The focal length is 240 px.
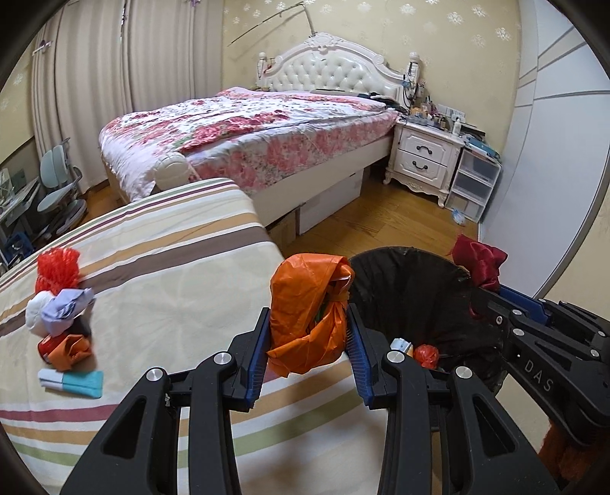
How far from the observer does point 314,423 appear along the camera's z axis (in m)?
0.115

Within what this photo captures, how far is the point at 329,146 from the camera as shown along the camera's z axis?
38.31 inches

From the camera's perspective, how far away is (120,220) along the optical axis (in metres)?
0.262

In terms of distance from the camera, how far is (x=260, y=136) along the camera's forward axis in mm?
667

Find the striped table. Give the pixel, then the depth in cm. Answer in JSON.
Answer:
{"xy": [160, 267], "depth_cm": 20.0}

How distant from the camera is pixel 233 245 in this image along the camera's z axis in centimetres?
23.0

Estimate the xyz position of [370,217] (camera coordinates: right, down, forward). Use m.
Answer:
(0.388, -0.239, 1.407)

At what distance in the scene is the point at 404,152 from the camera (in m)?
1.530

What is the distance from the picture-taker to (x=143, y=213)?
0.894 feet

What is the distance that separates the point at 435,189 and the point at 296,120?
49.08 inches

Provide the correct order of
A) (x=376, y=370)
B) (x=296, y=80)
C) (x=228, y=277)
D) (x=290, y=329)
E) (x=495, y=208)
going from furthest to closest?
(x=296, y=80) > (x=495, y=208) > (x=228, y=277) > (x=290, y=329) > (x=376, y=370)

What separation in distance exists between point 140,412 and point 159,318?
0.428 feet

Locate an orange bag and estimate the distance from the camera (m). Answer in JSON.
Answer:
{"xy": [305, 305], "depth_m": 0.099}

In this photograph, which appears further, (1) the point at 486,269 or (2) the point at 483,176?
(2) the point at 483,176

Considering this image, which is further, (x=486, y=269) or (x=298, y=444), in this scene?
(x=486, y=269)

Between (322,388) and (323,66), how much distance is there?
99.93 inches

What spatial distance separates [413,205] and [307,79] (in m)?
1.688

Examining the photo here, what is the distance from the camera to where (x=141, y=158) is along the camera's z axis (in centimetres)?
49.1

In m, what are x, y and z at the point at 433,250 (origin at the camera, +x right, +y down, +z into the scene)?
(0.715, -0.030, 1.205)
